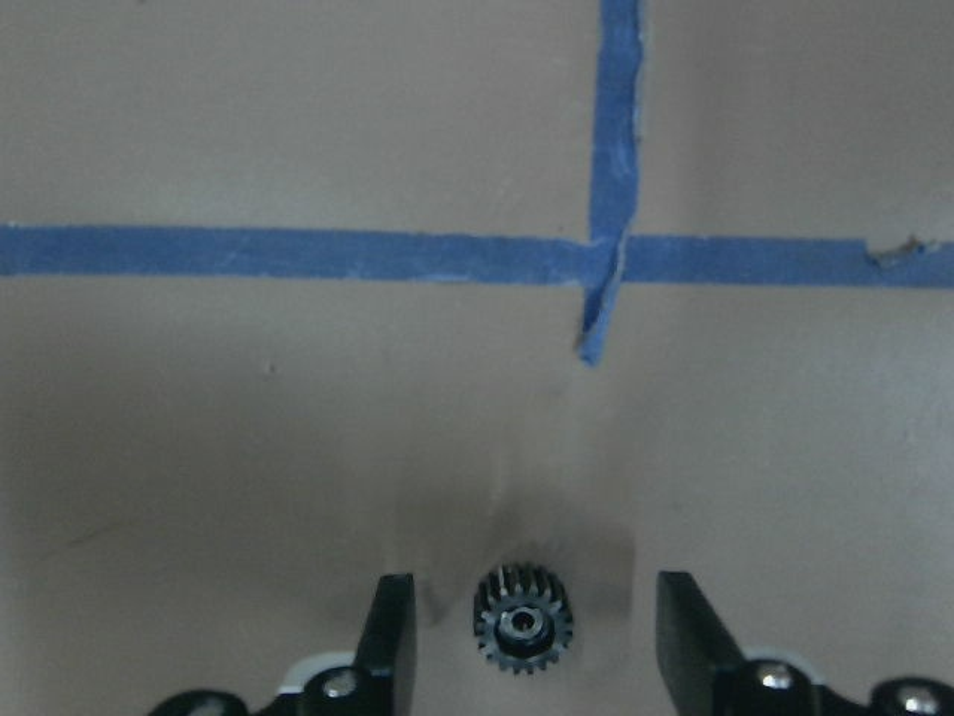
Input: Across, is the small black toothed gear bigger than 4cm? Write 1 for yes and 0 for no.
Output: 0
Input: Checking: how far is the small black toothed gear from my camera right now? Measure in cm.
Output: Roughly 15.0cm
